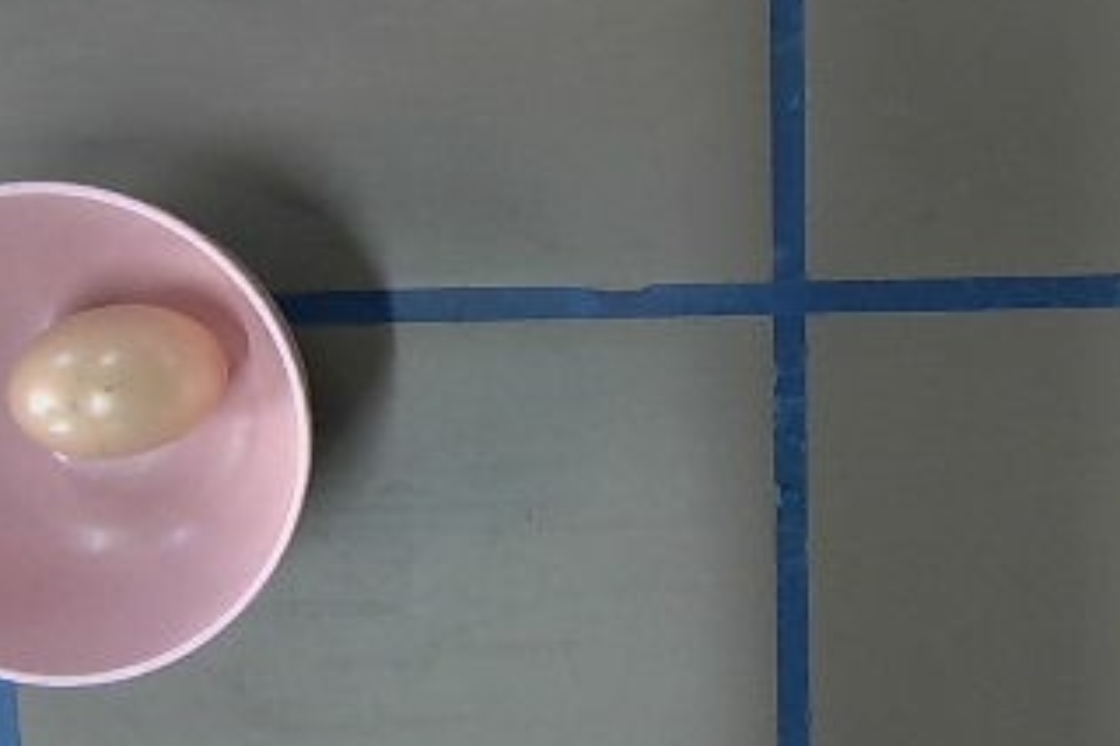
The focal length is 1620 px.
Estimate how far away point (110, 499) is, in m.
0.474
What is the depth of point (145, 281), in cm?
46.0
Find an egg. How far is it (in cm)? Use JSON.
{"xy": [117, 380], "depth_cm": 43.9}
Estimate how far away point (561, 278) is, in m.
0.478
